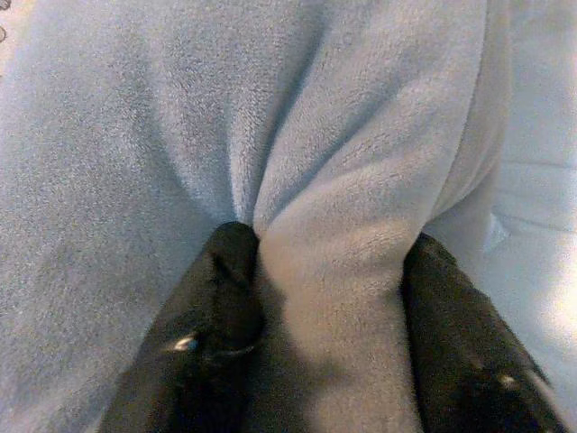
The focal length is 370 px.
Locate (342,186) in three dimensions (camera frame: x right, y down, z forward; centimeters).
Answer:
(1.2, -0.6, 8.1)

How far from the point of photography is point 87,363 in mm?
77

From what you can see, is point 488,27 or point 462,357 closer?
point 462,357

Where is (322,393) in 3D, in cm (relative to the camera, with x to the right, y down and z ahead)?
(0.6, 3.4, 7.0)

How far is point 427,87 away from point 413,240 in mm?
34

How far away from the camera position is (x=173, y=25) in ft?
0.274

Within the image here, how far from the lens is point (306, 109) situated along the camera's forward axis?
0.279ft

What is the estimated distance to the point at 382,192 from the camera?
3.11 inches

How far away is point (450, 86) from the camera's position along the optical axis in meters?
0.081

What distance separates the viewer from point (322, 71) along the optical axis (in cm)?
8.4

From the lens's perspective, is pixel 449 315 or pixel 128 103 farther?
pixel 128 103

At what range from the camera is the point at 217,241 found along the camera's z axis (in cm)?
8.4

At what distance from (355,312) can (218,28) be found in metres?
0.068

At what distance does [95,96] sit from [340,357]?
0.270 feet

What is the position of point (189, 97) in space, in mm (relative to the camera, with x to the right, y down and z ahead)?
(-23, -28, 87)

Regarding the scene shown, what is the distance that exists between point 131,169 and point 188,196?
1.5cm

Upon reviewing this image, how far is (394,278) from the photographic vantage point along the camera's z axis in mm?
78

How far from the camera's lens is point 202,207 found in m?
0.095

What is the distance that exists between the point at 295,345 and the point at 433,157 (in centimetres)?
5.0

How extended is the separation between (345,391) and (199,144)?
63 millimetres
